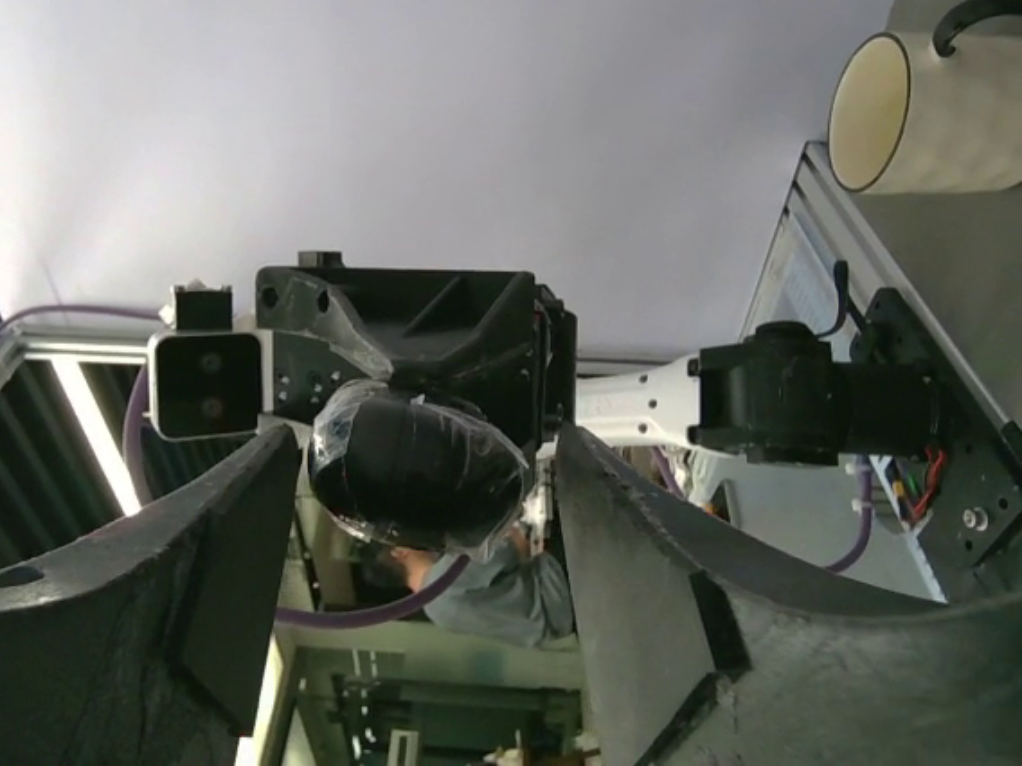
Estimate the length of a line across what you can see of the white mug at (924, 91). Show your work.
True span ≈ 8.6 cm
Endpoints: (924, 33), (924, 193)
Span in pixels = 193 - 33 = 160 px
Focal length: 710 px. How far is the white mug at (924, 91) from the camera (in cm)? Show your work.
Depth = focal length * true span / span in pixels = 710 * 8.6 / 160 = 38.2 cm
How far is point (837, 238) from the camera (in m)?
0.608
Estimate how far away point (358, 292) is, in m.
0.236
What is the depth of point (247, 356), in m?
0.284
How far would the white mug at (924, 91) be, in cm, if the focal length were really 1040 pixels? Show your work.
Depth = focal length * true span / span in pixels = 1040 * 8.6 / 160 = 55.9 cm
